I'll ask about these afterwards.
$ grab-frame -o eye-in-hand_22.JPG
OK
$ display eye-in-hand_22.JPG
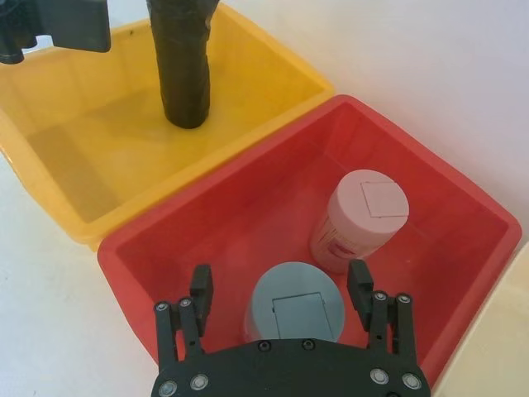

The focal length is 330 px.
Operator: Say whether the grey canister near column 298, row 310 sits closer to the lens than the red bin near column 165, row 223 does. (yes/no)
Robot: yes
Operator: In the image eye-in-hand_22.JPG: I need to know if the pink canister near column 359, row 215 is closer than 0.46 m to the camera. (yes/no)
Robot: yes
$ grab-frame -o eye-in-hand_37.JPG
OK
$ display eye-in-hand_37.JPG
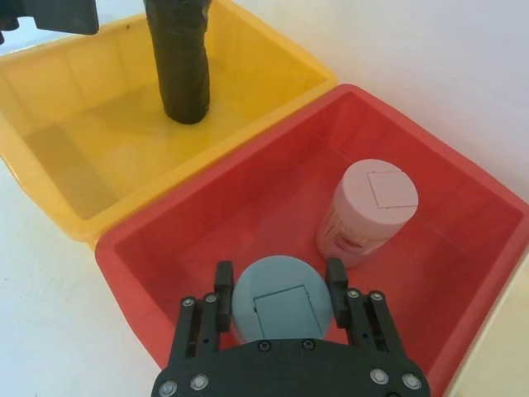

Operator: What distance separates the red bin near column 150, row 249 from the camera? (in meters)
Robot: approx. 0.208 m
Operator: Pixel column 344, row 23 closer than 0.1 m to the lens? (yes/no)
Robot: no
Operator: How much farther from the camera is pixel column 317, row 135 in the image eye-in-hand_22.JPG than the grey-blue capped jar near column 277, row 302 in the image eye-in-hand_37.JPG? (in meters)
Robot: 0.140 m
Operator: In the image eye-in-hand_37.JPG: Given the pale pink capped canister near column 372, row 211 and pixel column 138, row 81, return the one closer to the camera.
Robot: the pale pink capped canister near column 372, row 211
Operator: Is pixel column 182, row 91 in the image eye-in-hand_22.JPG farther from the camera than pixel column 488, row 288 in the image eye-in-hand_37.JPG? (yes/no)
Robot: yes
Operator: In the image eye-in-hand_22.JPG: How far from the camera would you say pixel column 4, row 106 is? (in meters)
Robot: approx. 0.261 m
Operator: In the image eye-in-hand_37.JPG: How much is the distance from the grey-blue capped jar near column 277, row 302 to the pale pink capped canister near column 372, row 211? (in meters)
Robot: approx. 0.084 m
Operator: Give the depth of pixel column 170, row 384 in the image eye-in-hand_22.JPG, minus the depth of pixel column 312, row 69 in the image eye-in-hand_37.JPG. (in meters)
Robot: -0.186 m
